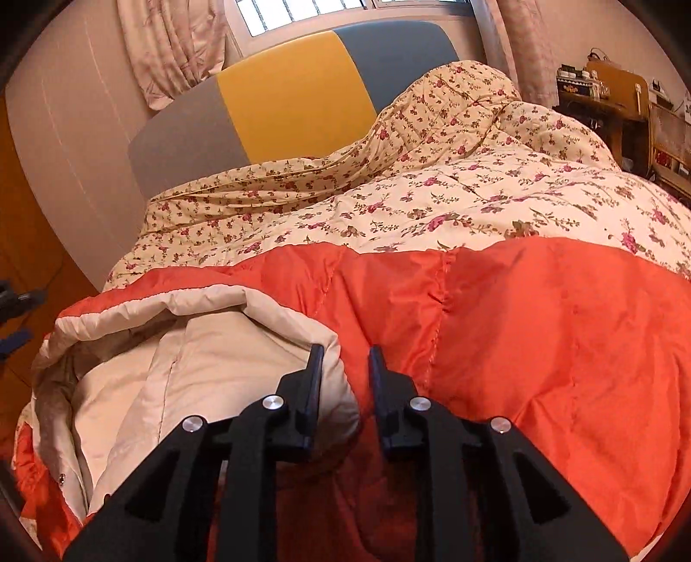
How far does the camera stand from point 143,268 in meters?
0.490

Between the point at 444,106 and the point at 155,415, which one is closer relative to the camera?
the point at 155,415

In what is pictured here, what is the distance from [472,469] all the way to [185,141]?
2.863 feet

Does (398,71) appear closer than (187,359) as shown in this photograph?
No

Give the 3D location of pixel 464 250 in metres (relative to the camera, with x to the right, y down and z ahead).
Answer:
(0.065, -0.021, 0.135)

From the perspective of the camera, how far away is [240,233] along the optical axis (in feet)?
2.236

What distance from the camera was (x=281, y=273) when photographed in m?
0.173

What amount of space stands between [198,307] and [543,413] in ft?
0.560

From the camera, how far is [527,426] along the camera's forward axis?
65mm

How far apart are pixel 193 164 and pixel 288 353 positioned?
74.8 centimetres

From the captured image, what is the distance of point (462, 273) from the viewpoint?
12.2 centimetres

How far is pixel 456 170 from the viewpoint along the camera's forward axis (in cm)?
38.6

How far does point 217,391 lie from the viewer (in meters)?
0.104

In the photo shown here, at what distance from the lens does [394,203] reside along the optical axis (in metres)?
0.371

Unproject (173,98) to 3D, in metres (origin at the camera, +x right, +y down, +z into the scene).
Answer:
(-0.623, -0.690, 0.619)

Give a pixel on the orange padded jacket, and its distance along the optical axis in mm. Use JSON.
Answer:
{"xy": [540, 346], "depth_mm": 81}

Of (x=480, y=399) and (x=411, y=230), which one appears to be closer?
(x=480, y=399)

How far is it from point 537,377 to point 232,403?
122 millimetres
